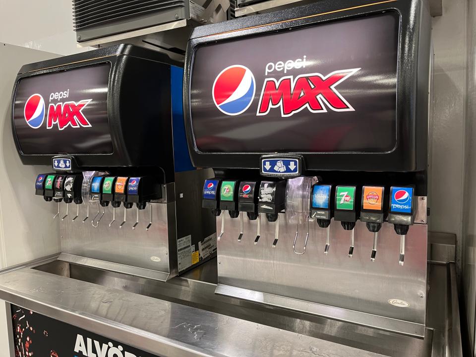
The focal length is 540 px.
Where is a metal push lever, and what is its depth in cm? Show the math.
Position in the image: (305, 241)
Edges: (297, 254), (308, 215)
Size in pixels = √((308 − 297)² + (254 − 215)²) = 41 px
Real size ≈ 12.5 cm
Distance = focal length × real size ÷ size in pixels = 540 × 12.5 ÷ 41 = 164.6 cm
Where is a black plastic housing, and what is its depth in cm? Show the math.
Position in the image: (123, 107)
Edges: (23, 65), (172, 137)
Size in pixels = √((172 − 23)² + (137 − 65)²) = 165 px
Real size ≈ 59.0 cm
Distance = focal length × real size ÷ size in pixels = 540 × 59.0 ÷ 165 = 193.1 cm
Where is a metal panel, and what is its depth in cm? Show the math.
Position in the image: (327, 272)
Edges: (218, 256), (425, 285)
Size in pixels = √((425 − 218)² + (285 − 256)²) = 209 px
Real size ≈ 66.4 cm
Distance = focal length × real size ÷ size in pixels = 540 × 66.4 ÷ 209 = 171.6 cm
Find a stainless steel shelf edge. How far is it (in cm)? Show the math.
Position in the image: (326, 312)
Edges: (216, 289), (424, 332)
Size in pixels = √((424 − 216)² + (332 − 289)²) = 212 px
Real size ≈ 67.2 cm
Distance = focal length × real size ÷ size in pixels = 540 × 67.2 ÷ 212 = 171.2 cm
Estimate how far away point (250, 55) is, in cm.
161.1
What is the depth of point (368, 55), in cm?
144.7
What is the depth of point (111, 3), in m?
2.09
